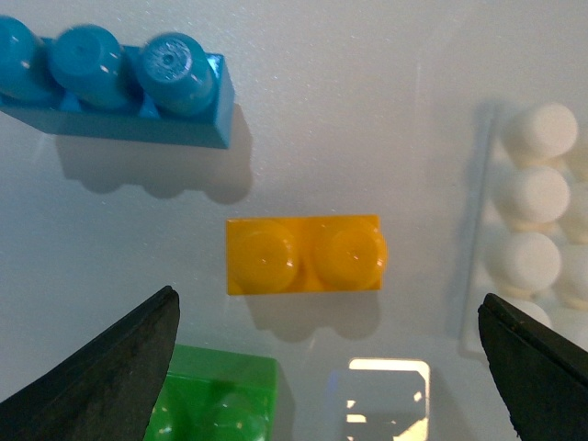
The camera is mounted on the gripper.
In this image, the depth of the yellow block is roughly 14.2 cm.
The distance separating the blue brick from the fingertips is 11.2 cm.
Centering the tool tip on the yellow block calls for a sideways translation of 0.4 cm left.
